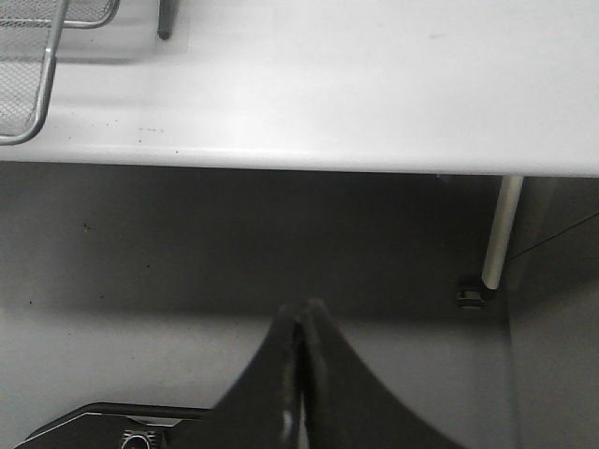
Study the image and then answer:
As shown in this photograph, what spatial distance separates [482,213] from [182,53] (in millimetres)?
940

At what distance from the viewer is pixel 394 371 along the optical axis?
1.038 m

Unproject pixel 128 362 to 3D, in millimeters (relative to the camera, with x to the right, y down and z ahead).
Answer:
(-399, 338, 1055)

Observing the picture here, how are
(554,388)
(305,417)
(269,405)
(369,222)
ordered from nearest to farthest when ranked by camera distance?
(269,405) → (305,417) → (554,388) → (369,222)

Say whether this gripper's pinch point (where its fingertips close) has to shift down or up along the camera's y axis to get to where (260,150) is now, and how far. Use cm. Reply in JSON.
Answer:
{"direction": "up", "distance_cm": 8.5}

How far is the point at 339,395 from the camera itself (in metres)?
0.073

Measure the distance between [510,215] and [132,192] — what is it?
900mm

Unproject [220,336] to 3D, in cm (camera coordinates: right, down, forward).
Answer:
(-19.3, 28.4, 107.3)

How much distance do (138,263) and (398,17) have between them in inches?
36.24

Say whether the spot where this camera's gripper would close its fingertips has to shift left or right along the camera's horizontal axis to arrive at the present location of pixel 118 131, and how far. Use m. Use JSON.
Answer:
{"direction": "left", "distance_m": 0.156}

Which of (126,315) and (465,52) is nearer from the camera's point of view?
(465,52)

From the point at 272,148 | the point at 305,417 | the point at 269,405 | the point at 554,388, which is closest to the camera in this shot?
the point at 269,405

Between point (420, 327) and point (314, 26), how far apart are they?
2.707 feet

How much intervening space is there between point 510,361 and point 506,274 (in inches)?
8.38

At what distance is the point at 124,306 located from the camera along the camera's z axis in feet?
3.614

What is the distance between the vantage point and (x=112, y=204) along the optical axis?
1.191 m

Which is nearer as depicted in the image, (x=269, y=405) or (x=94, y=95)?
(x=269, y=405)

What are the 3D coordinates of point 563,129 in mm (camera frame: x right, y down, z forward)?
(214, -70, 379)

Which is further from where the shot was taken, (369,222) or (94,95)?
(369,222)

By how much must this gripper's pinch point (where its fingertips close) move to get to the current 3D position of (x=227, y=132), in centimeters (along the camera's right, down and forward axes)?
(-6.4, -10.1, 26.8)

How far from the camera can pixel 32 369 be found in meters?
1.056

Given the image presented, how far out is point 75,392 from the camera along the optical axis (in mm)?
1033

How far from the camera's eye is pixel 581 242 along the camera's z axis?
0.662m

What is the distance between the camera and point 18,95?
0.401 m

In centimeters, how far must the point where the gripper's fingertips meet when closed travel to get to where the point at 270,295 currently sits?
100.3

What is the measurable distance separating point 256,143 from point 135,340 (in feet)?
2.796

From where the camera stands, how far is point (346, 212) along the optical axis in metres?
1.166
